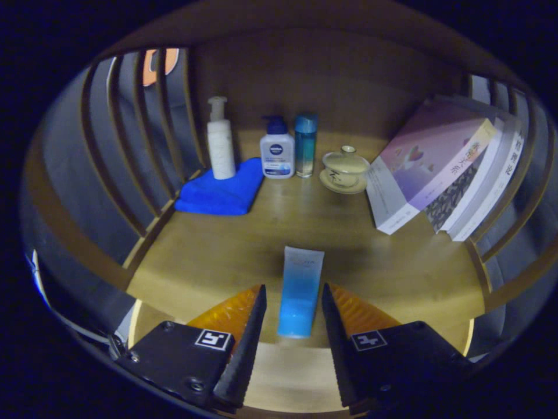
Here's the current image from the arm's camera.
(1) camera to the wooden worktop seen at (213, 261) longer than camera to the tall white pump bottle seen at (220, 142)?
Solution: no
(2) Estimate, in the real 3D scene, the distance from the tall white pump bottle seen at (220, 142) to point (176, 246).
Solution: ~21.6 centimetres
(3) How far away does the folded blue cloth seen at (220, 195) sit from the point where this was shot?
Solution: ~29.0 centimetres
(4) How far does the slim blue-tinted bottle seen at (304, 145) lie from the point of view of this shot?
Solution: ~30.7 centimetres
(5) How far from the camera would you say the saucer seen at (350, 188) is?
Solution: ~29.6 centimetres
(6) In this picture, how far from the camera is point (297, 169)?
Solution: ~35.1 centimetres
